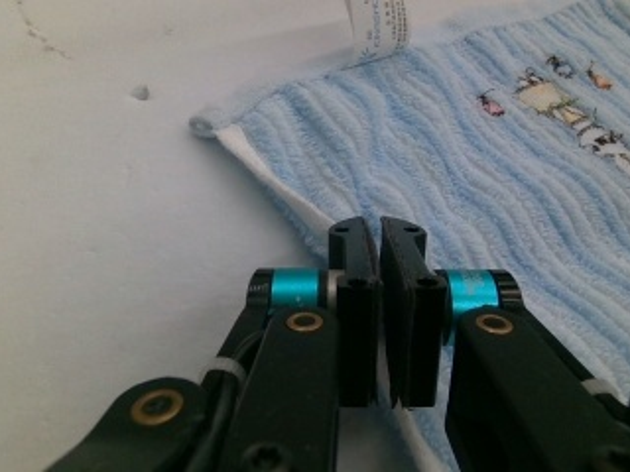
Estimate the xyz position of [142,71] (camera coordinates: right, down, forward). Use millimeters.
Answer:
(-57, -55, 144)

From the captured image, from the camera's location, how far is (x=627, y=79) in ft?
0.615

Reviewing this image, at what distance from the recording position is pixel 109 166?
4.83 inches

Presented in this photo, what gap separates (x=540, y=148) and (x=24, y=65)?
0.177 m

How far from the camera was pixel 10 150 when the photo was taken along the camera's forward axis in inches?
4.75

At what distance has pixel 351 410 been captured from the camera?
89 mm

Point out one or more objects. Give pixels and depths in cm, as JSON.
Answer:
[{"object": "white label", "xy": [377, 24], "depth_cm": 15.4}, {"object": "towel", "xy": [522, 197], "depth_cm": 13.9}]

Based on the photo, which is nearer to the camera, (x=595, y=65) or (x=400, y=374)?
(x=400, y=374)

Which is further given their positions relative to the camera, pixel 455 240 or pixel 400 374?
pixel 455 240

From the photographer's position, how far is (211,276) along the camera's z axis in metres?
0.109

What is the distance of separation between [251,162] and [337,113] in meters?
0.039

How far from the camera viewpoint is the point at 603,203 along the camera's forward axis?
0.470 feet

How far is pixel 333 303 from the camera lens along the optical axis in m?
0.079

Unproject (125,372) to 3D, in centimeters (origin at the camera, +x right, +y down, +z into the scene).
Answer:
(-4.2, 3.0, 9.5)

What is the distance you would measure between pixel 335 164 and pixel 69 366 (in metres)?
0.088

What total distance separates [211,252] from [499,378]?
0.255ft

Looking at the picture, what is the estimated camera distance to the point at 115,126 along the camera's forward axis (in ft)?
0.427

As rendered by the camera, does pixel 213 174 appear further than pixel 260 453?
Yes
